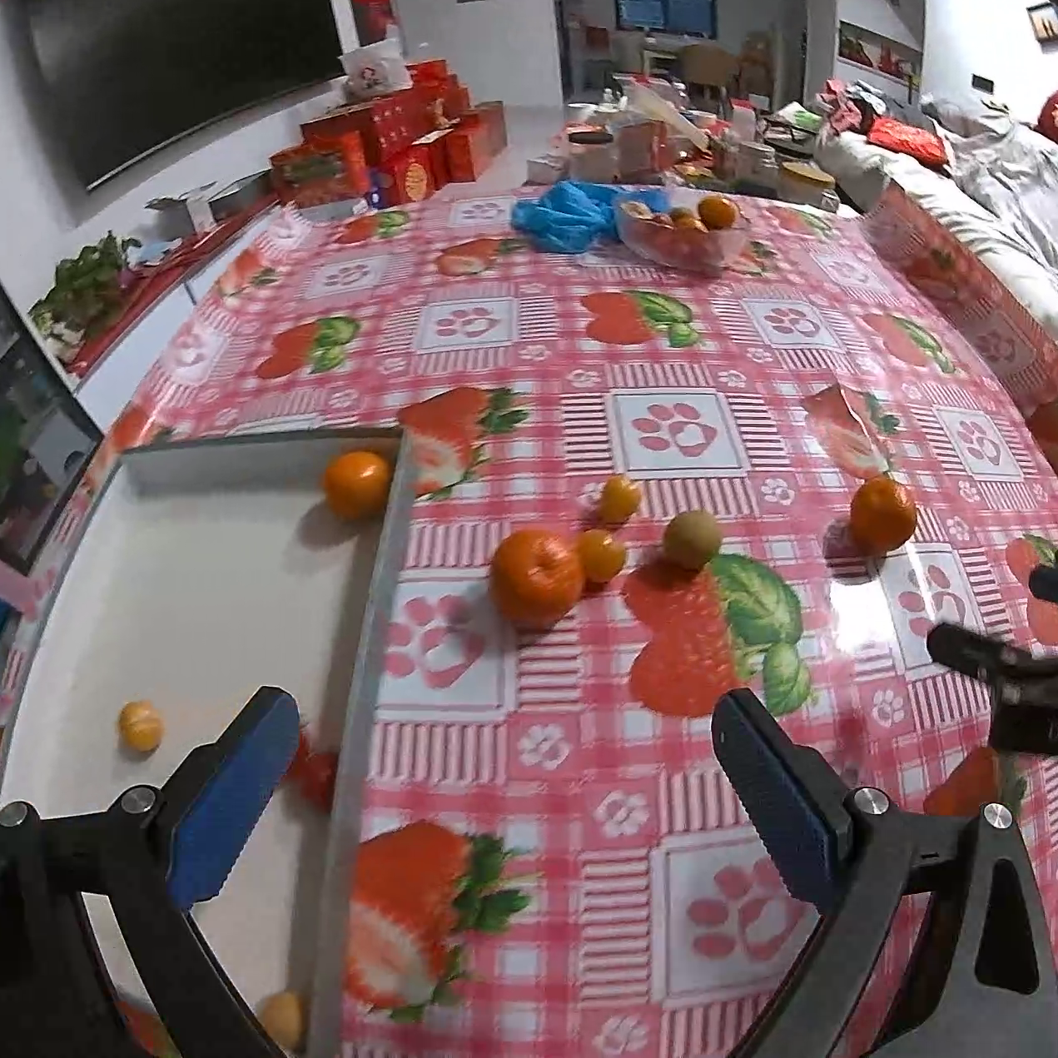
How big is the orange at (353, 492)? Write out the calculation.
Actual size ≈ 3.8 cm
Endpoints: (347, 523), (363, 448)
Size in pixels = √((363 − 347)² + (523 − 448)²) = 77 px
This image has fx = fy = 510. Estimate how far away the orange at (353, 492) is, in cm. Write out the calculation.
Depth = focal length × actual size ÷ size in pixels = 510 × 3.8 ÷ 77 = 25.2 cm
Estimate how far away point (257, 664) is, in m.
0.218
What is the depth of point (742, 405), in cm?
28.4
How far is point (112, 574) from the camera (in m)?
0.256
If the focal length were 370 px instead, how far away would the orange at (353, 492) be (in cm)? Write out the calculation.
Depth = focal length × actual size ÷ size in pixels = 370 × 3.8 ÷ 77 = 18.3 cm
